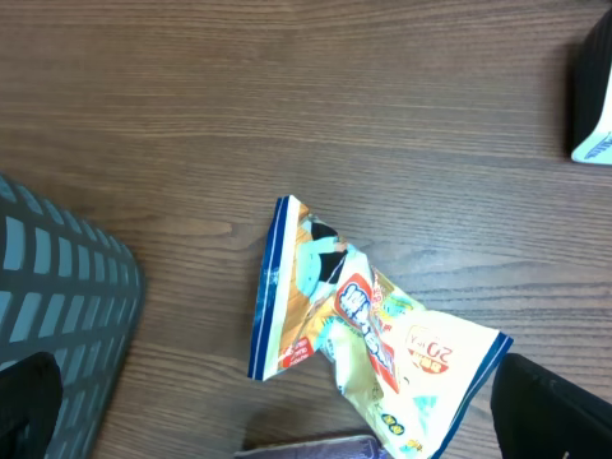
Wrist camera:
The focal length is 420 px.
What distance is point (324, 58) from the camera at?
42.1cm

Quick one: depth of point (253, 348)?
29.2cm

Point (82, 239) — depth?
25.8cm

